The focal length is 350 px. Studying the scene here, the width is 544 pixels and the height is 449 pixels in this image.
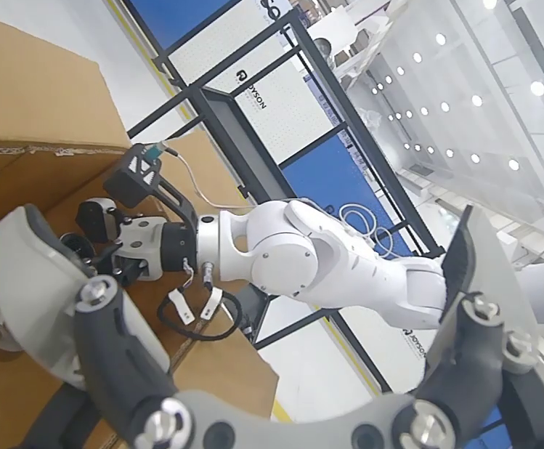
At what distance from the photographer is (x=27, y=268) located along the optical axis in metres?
0.081

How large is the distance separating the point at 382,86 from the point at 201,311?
247.28 inches

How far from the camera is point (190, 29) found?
2891 mm

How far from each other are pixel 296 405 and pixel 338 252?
6.323ft

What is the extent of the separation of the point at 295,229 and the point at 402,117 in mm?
6230

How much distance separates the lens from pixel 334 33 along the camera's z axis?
4900 millimetres

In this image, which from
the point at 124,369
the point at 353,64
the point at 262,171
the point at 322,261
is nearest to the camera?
the point at 124,369

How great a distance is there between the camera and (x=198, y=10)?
2831 mm

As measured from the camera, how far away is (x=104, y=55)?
222.6 centimetres

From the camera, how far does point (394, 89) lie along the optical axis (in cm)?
576.4

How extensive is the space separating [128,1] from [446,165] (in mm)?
5444

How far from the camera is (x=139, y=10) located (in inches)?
113.37

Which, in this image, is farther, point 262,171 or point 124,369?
point 262,171

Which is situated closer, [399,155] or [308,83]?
[308,83]

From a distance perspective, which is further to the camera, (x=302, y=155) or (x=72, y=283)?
(x=302, y=155)

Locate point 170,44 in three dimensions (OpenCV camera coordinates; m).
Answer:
(-0.893, -1.565, 2.947)

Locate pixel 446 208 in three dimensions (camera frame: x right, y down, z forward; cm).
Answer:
(300.3, -25.9, 578.4)

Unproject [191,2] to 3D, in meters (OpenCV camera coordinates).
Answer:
(-0.692, -1.879, 2.815)

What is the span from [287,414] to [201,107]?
1682 mm

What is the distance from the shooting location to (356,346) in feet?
10.538

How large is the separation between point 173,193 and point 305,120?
9.001 feet

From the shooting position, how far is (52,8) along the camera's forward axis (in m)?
1.946

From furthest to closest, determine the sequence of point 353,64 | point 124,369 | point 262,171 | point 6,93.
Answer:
1. point 353,64
2. point 262,171
3. point 6,93
4. point 124,369
